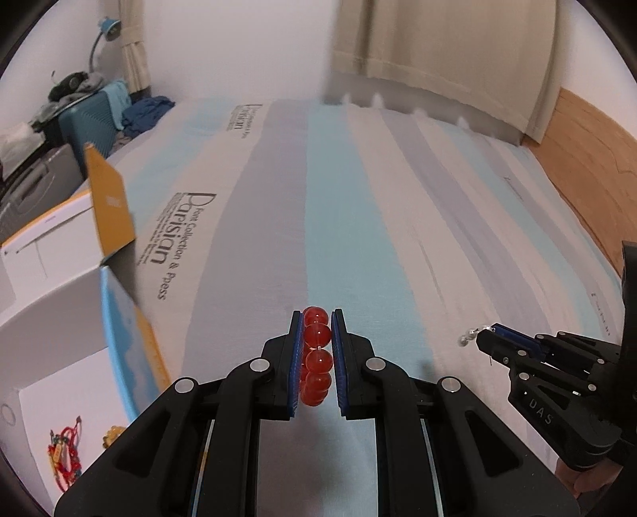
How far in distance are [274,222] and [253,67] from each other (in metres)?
0.849

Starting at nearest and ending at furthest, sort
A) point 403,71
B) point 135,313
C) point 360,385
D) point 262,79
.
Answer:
1. point 360,385
2. point 135,313
3. point 403,71
4. point 262,79

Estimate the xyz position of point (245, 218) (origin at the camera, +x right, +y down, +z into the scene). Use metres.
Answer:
(-0.123, -0.074, 0.404)

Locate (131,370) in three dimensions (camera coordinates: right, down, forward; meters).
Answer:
(-0.139, 0.082, 0.130)

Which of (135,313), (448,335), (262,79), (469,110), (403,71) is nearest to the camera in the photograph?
(135,313)

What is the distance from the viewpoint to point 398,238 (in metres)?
0.406

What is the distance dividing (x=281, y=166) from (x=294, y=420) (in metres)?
0.511

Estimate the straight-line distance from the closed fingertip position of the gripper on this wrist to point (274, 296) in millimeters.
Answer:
181

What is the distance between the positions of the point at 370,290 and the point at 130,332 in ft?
0.947

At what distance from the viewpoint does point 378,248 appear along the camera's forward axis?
0.383 meters

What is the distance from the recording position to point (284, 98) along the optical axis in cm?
88.2

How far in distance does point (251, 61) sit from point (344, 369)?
1126 millimetres

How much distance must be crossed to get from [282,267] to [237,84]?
0.950 metres

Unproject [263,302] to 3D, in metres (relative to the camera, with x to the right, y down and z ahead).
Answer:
(-0.066, 0.051, 0.294)

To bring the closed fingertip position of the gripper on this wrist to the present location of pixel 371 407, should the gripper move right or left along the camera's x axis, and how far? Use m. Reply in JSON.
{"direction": "right", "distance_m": 0.017}

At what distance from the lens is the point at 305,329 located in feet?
0.387

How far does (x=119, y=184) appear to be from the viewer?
0.281 m

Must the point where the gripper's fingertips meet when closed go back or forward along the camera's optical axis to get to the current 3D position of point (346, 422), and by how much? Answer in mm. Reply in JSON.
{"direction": "forward", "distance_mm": 77}

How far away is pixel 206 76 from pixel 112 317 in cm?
109.3

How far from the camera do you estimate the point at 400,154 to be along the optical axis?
2.172ft

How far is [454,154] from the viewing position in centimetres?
73.2

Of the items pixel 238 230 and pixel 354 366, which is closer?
pixel 354 366

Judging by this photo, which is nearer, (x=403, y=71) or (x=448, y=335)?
(x=448, y=335)

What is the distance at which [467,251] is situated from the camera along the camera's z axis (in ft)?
1.328

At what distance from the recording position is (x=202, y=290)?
0.295 metres

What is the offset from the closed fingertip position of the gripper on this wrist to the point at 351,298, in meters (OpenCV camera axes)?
(0.045, 0.014, 0.182)

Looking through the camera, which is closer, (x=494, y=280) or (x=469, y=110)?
(x=494, y=280)
